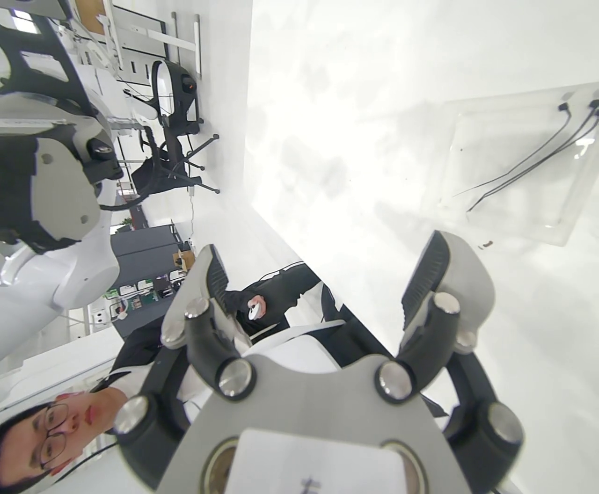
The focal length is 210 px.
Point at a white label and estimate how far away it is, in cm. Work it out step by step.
Location: (271, 462)
Endpoints: (233, 461), (402, 461)
Span in the image = 402 - 233 = 169 px
Real span ~ 3.8 cm
Distance = focal length * real span / span in the image = 210 * 3.8 / 169 = 4.7 cm
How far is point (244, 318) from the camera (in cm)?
82.1
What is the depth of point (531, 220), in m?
0.167
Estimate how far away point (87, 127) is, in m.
0.159
